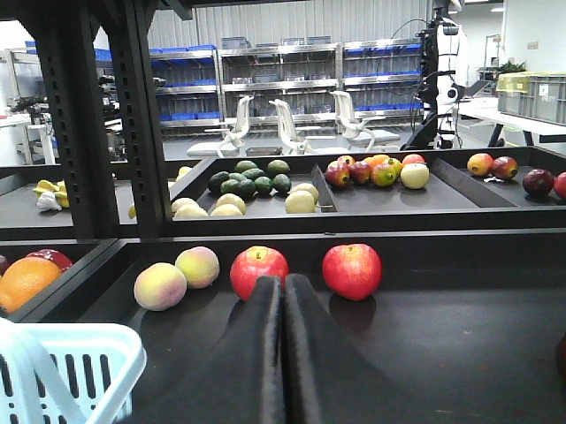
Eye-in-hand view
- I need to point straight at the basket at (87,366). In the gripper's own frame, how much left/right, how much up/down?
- left by 6.9 in, down by 8.7 in
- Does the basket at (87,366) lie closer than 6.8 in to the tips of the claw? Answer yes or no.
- no
